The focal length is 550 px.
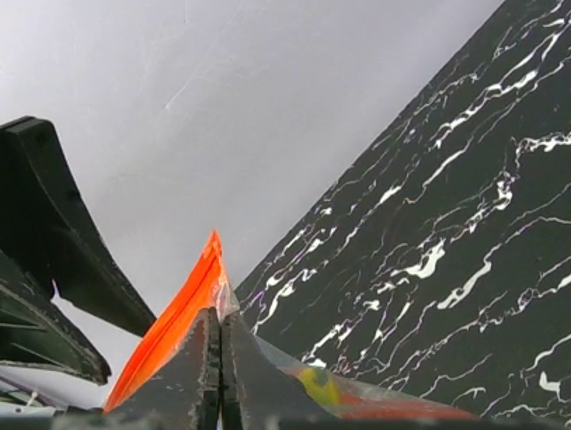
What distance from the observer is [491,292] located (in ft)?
1.355

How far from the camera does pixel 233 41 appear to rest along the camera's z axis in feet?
2.194

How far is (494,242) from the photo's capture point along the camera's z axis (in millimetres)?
441

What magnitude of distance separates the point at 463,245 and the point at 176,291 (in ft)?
1.569

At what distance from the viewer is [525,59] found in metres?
0.547

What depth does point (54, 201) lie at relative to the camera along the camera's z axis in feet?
0.867

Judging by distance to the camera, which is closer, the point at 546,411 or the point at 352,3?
the point at 546,411

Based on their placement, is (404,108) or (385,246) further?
(404,108)

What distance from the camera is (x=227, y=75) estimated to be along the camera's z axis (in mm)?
686

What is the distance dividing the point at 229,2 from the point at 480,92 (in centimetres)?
29.6

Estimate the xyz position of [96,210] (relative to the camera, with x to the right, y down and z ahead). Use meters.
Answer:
(-0.262, -0.007, 0.740)

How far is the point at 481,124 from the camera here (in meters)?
0.540

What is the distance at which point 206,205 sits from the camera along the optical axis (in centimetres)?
76.0

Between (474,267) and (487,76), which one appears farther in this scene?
(487,76)

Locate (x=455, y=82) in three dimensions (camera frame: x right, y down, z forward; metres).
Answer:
(0.180, -0.142, 0.621)

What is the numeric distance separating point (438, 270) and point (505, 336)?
95mm

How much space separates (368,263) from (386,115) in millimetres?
231

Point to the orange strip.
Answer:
[180,322]
